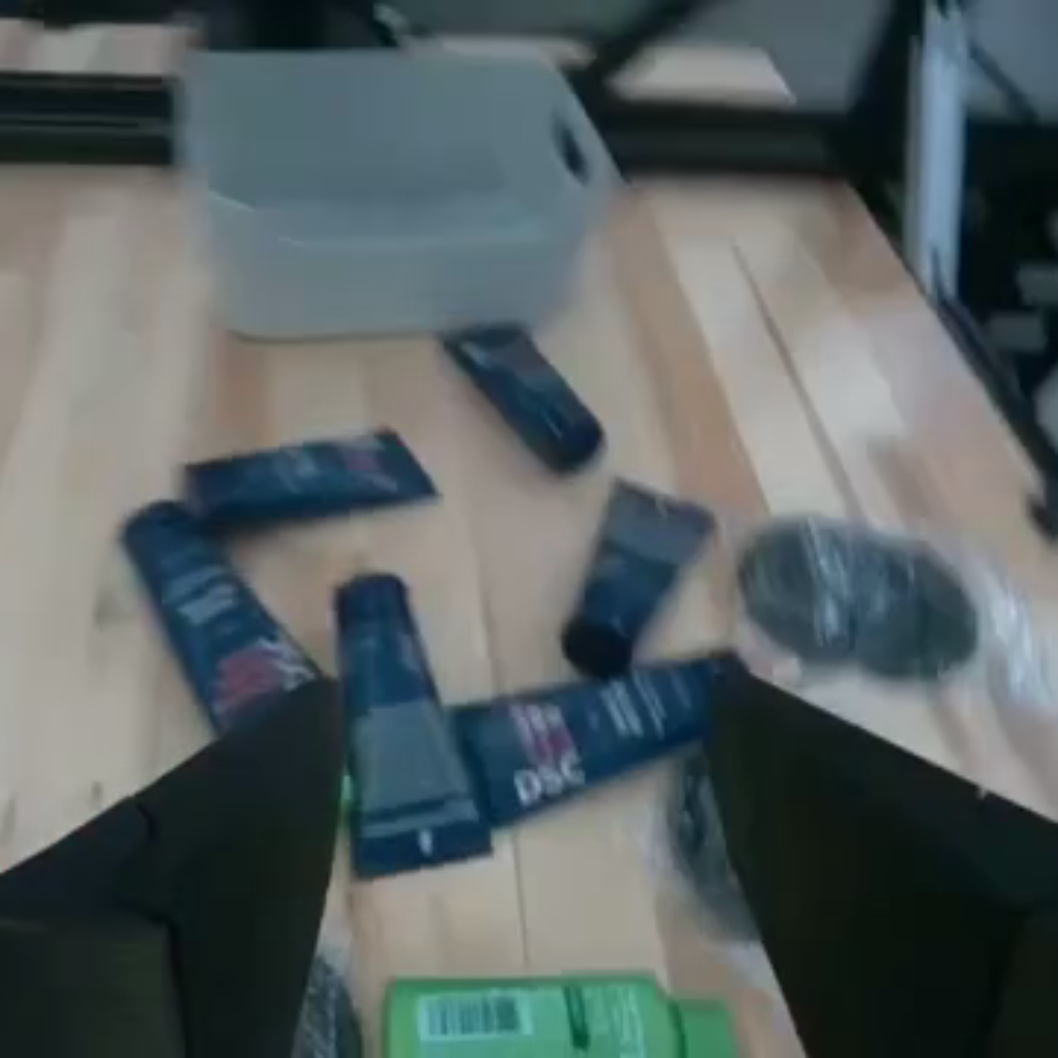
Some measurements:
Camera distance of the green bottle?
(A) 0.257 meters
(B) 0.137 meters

A

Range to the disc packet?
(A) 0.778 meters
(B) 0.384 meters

B

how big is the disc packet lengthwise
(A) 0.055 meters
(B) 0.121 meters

B

